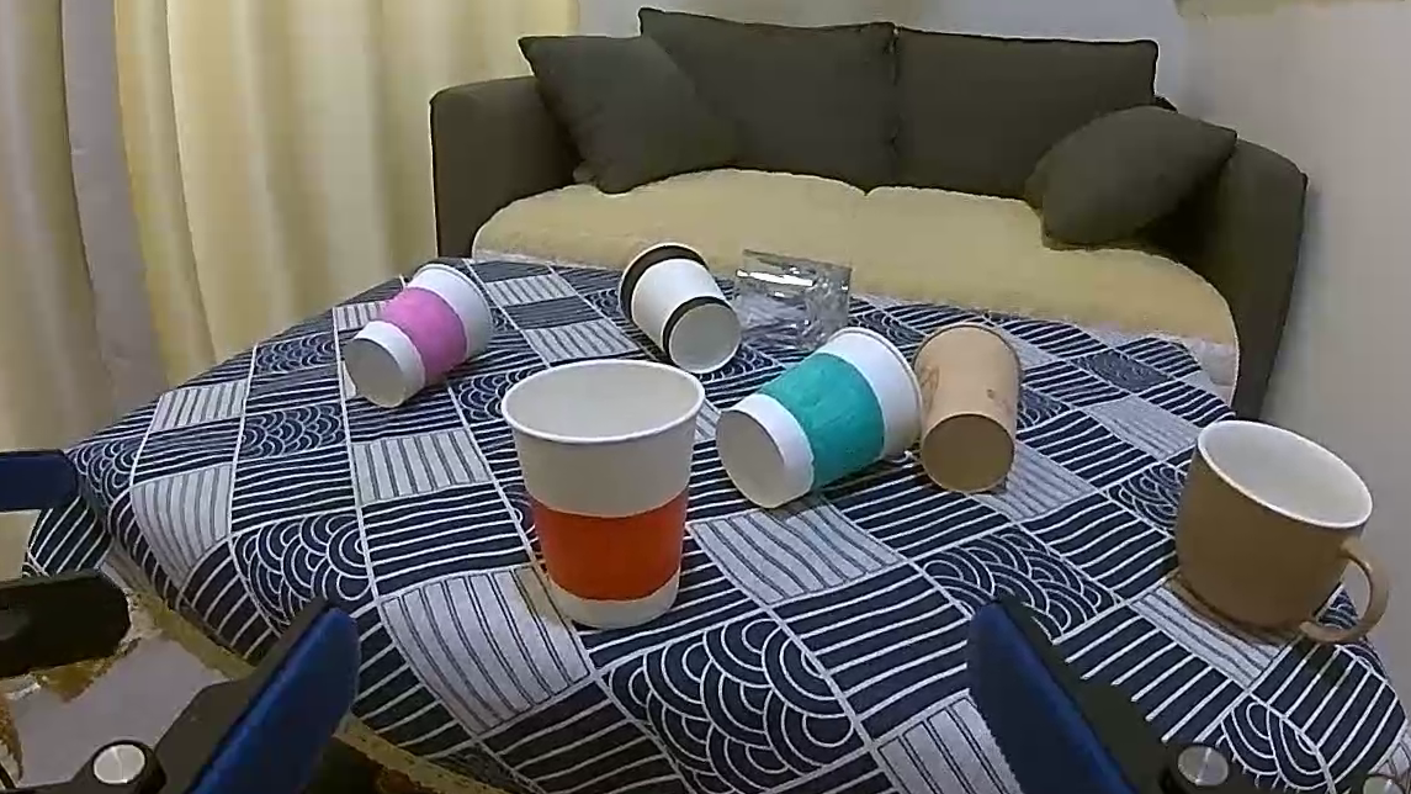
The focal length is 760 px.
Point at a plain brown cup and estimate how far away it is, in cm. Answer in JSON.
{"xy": [970, 374], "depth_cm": 38.2}
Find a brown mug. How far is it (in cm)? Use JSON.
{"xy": [1271, 513], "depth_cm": 23.0}
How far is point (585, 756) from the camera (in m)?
0.285
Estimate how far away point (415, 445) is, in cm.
43.3
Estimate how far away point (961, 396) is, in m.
0.371
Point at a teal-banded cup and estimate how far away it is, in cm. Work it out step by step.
Location: (839, 412)
Opposite edges: (734, 485), (910, 366)
Apparent span = √((910 - 734)² + (485 - 366)²) = 212 px
True span ≈ 10.9 cm
Depth = focal length × true span / apparent span = 760 × 10.9 / 212 = 39.1 cm
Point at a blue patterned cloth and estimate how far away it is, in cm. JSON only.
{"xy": [791, 724], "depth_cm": 25.4}
